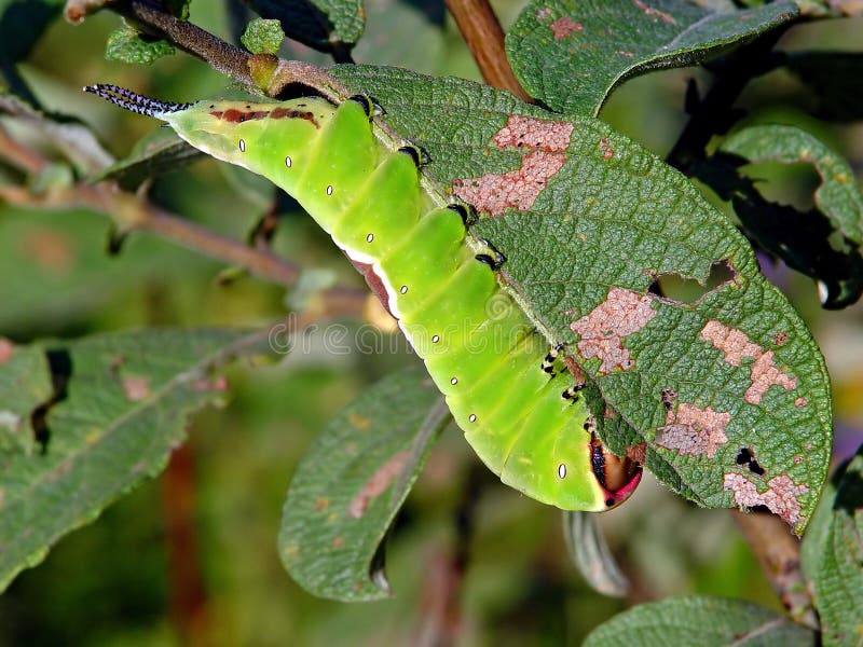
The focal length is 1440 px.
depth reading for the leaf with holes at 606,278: 5 in
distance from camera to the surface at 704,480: 5 in
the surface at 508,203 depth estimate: 5 in
